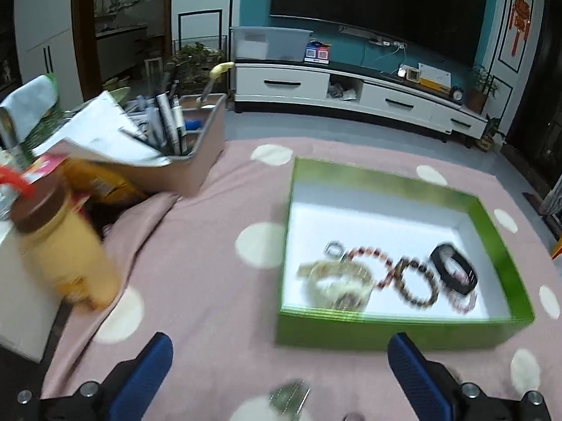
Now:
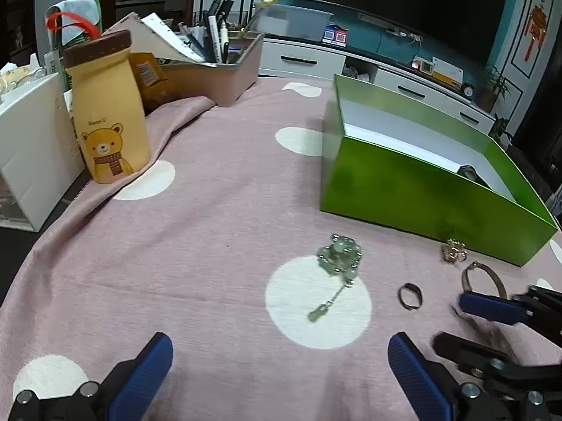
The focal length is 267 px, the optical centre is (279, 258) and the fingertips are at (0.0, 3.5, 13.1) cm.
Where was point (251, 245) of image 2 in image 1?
[211, 392]
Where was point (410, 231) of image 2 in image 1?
[365, 352]
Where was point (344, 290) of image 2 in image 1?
out of view
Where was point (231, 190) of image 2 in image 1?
[193, 329]
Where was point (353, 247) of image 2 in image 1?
[296, 394]
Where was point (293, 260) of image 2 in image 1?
[248, 402]
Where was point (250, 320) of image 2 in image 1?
out of view
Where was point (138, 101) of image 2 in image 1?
[93, 242]
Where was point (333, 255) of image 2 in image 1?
[280, 401]
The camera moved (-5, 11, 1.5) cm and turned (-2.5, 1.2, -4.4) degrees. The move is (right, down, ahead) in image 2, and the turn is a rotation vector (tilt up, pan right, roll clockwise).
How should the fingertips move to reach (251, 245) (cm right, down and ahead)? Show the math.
Same point in image 1: (211, 392)
Lens distortion: too large to triangulate
Estimated depth ≈ 19.1 cm
Right of the camera = (x − centre x) × depth ÷ focal length = (251 − 279) × 19.1 ÷ 267 = -2.0 cm
Down from the camera = (y − centre y) × depth ÷ focal length = (245 − 258) × 19.1 ÷ 267 = -0.9 cm
From the fingertips = (right, down, depth) − fingertips = (-2.0, -0.9, 19.1) − (0.0, 3.5, 13.1) = (-2.0, -4.4, 6.0) cm
Would the fingertips close on that exact spot? no
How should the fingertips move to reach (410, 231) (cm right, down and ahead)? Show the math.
Same point in image 1: (365, 352)
Lens distortion: too large to triangulate
Estimated depth ≈ 22.2 cm
Right of the camera ≈ 12.0 cm
Down from the camera ≈ -2.5 cm
From the fingertips = (right, down, depth) − fingertips = (12.0, -2.5, 22.2) − (0.0, 3.5, 13.1) = (12.0, -6.0, 9.1) cm
Would the fingertips close on that exact spot? no
